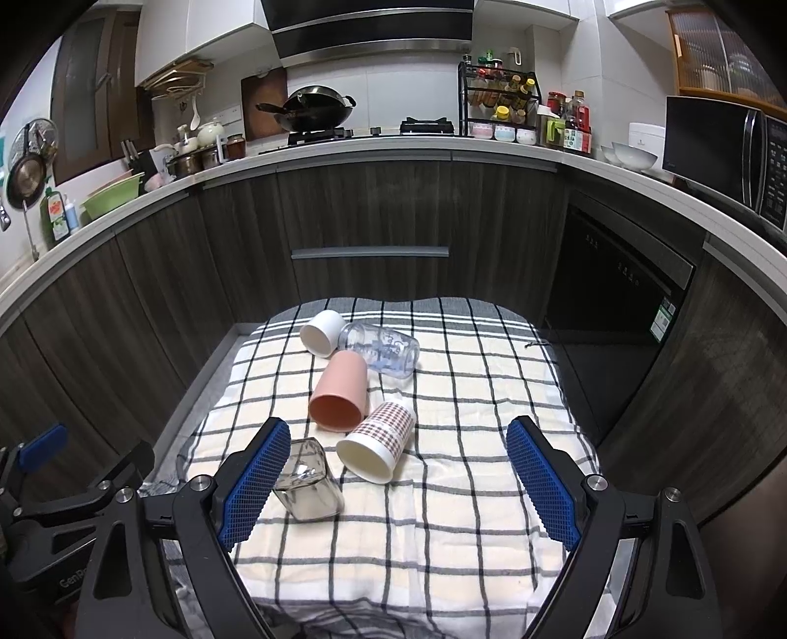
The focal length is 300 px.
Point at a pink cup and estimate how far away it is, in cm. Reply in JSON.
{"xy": [337, 387], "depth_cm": 38.0}
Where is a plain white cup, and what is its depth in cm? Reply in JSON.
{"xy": [320, 334], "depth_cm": 49.9}
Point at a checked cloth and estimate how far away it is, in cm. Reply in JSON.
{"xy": [443, 551], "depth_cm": 26.8}
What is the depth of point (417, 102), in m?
1.15
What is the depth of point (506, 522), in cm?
28.8
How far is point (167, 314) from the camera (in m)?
0.87
